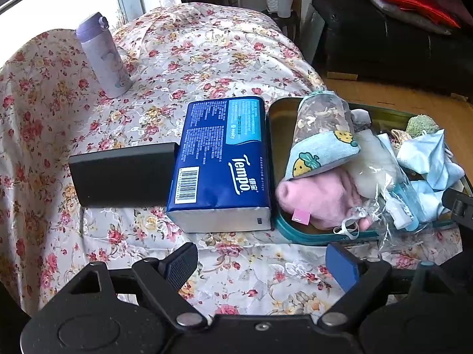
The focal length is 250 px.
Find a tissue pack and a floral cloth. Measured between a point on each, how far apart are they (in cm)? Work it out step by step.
Tissue pack: pixel (221, 159), depth ≈ 23.5 cm
Floral cloth: pixel (195, 56), depth ≈ 45.9 cm
Difference across the image ≈ 27.5 cm
Depth difference = 45.9 - 23.5 = 22.4 cm
Total distance = √(difference across the image² + depth difference²) = √(27.5² + 22.4²) = 35.5 cm
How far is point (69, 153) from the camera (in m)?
0.338
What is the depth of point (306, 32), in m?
1.014
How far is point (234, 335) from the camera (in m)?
0.055
